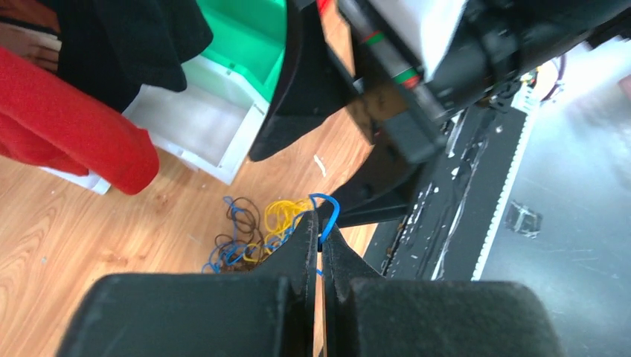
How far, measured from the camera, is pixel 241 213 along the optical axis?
43.1cm

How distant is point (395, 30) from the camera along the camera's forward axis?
0.134 m

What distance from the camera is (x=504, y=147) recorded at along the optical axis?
1.656 feet

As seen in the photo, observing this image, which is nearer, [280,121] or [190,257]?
[280,121]

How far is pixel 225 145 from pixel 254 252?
151 mm

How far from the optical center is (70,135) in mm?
208

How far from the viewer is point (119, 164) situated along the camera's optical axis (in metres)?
0.257

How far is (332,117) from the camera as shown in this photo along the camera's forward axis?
476 mm

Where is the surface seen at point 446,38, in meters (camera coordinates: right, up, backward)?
(0.048, 0.056, -0.124)

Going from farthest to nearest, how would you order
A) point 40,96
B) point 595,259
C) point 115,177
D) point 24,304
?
point 595,259, point 24,304, point 115,177, point 40,96

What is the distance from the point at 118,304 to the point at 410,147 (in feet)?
0.350

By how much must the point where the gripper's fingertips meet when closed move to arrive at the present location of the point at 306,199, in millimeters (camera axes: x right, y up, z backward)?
(-19, -6, -295)

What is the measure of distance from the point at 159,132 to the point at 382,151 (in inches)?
15.13

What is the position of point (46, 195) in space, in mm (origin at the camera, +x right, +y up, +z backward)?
(-346, -18, -399)

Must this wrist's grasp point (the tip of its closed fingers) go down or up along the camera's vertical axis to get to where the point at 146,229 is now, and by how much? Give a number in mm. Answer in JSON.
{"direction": "down", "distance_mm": 43}

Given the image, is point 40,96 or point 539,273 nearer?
point 40,96

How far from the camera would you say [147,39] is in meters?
0.239

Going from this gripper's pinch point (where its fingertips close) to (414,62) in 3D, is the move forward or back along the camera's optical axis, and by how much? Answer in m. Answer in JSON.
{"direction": "back", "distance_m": 0.018}

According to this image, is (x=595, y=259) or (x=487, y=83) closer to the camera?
(x=487, y=83)

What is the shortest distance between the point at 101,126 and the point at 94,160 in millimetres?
26

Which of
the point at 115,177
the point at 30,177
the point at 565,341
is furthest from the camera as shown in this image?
the point at 565,341

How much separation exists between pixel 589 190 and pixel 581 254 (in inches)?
4.20

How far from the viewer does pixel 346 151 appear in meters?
0.469

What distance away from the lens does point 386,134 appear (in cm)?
12.6

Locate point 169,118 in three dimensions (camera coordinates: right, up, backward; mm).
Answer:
(-208, 86, -437)

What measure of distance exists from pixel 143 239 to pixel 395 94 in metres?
0.393

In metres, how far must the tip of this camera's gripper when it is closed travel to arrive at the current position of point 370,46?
0.080
